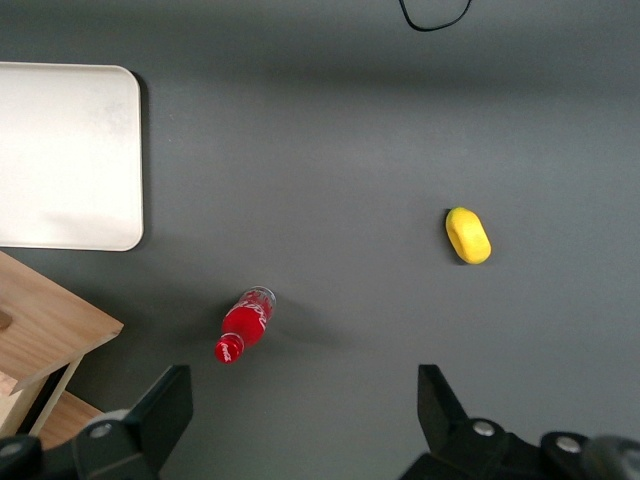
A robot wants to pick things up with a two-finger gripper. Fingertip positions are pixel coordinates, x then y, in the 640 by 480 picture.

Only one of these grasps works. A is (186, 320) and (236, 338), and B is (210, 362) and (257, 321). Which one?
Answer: B

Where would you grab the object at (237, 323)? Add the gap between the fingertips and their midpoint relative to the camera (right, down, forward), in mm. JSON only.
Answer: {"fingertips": [[209, 339], [258, 343]], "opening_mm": 57, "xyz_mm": [-104, 117, 442]}

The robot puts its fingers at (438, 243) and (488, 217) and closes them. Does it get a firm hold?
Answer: Yes

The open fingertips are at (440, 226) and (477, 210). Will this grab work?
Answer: Yes

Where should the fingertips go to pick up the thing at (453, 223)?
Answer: [[444, 245], [485, 224]]

